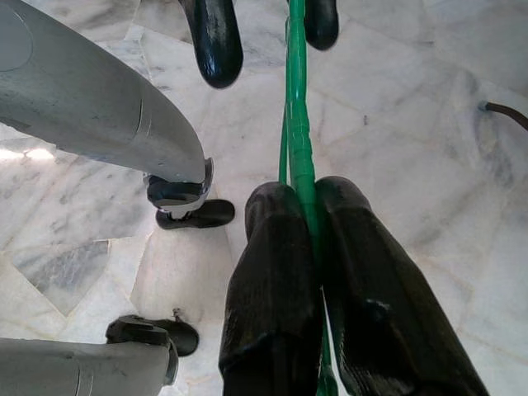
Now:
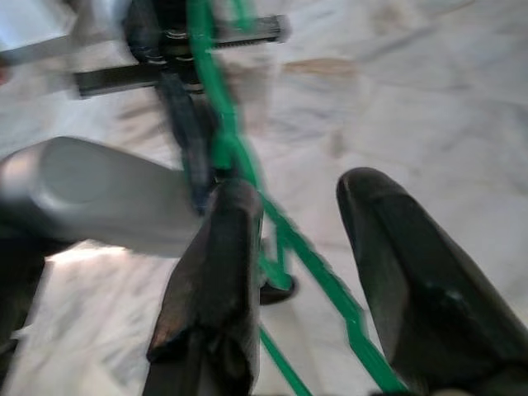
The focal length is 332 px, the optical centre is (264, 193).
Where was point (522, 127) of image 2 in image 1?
[467, 94]
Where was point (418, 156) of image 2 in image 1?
[372, 104]
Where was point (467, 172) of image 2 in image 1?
[411, 128]
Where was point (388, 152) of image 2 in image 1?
[344, 95]
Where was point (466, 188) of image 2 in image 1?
[407, 143]
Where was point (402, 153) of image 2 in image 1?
[357, 99]
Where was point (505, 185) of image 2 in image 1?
[440, 146]
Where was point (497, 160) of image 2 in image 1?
[440, 121]
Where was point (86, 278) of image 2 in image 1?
[0, 178]
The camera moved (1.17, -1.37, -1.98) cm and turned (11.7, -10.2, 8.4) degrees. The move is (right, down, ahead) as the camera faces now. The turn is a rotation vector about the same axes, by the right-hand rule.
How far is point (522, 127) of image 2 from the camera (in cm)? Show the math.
Match in image 1: (467, 94)
Lens distortion: small
Without the rotation = (467, 94) rotated by (-11.7, 10.2, -8.4) degrees = (531, 122)
Parallax in x = 531 - 522 = 9 px, too small to triangulate
Depth ~ 95.3 cm
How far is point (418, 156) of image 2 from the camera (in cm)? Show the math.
Match in image 1: (372, 104)
Lens distortion: small
Without the rotation = (372, 104) rotated by (-11.7, 10.2, -8.4) degrees = (426, 150)
Parallax in x = 426 - 418 = 8 px, too small to triangulate
Depth ~ 97.1 cm
